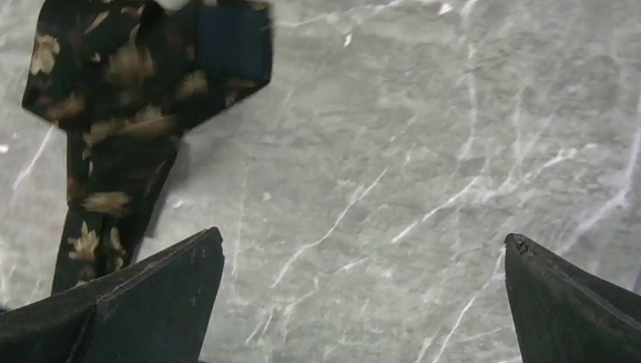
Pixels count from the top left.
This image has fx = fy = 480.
1. What's the distance between the surface at (186, 270) and the surface at (105, 225)? (in millimeters) Return JSON.
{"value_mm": 286}
2. Depth of the surface at (105, 225) from the viewer? (in millimeters) Return JSON.
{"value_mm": 383}
3. The surface at (580, 72) or the surface at (604, 296), which one's closer? Return JSON.
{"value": "surface at (604, 296)"}
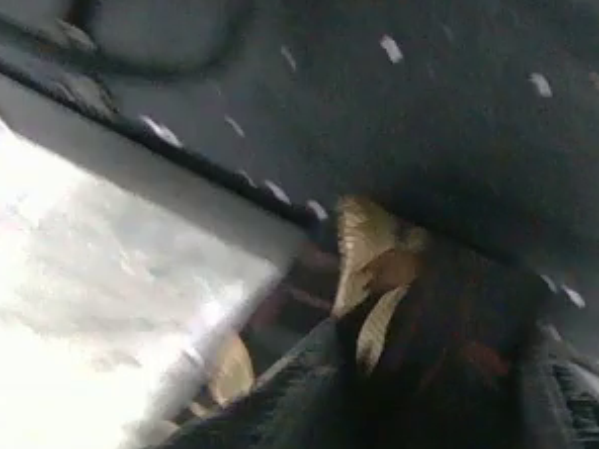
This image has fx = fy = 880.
4. What's the distance between the surface at (114, 223) and the surface at (593, 170)? (in millimeters) Return JSON.
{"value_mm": 85}
5. Depth of the surface at (593, 170) from the viewer? (in millimeters) Return JSON.
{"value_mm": 131}
6. The surface at (547, 403) or the surface at (547, 308), which one's closer? Return JSON.
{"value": "surface at (547, 403)"}
